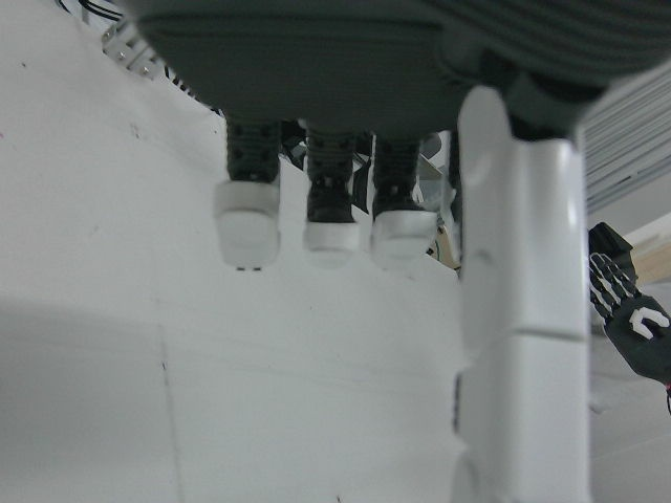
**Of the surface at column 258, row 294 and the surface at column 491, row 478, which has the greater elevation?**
surface at column 491, row 478

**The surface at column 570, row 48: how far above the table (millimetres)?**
336

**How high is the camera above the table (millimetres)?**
324

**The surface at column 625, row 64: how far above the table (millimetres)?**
341

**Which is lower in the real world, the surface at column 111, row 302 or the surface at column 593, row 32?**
surface at column 111, row 302

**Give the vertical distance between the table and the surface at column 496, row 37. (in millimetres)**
329

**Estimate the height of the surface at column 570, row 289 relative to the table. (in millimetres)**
320

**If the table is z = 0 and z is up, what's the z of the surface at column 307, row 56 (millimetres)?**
304

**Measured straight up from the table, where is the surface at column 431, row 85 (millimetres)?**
318

